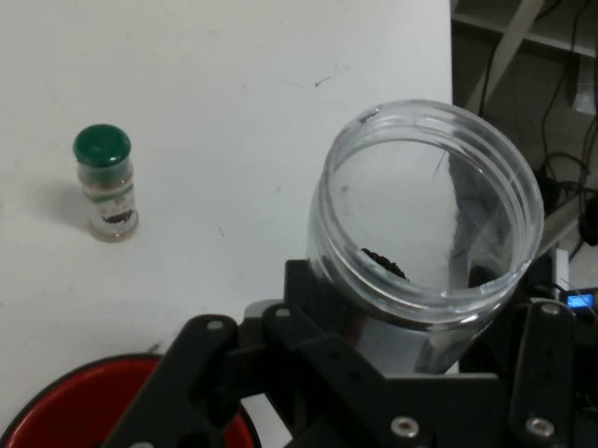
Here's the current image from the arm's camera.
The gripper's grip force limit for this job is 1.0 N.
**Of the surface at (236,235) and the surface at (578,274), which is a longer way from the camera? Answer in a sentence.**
Comparing the surface at (236,235) with the surface at (578,274), the object at greater depth is the surface at (578,274).

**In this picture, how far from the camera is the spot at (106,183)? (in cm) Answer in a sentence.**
The depth of the spot at (106,183) is 39.6 cm.

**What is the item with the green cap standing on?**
the white table

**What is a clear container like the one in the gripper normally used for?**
storing things

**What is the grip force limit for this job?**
The grip force limit is 1.0 N.

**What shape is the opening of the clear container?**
round

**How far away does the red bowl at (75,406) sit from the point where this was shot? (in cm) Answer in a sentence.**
From the lens, the red bowl at (75,406) is about 35.1 cm away.

